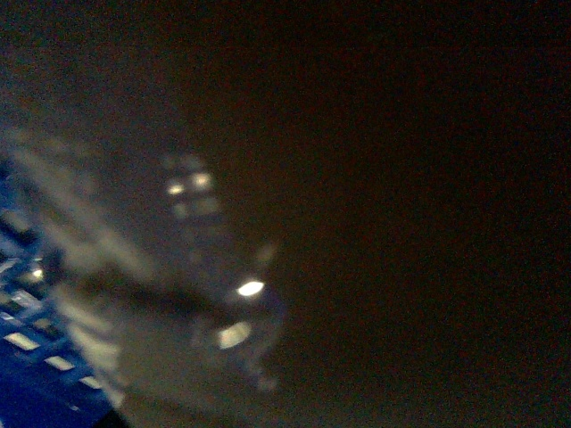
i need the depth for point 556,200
0.120 metres.
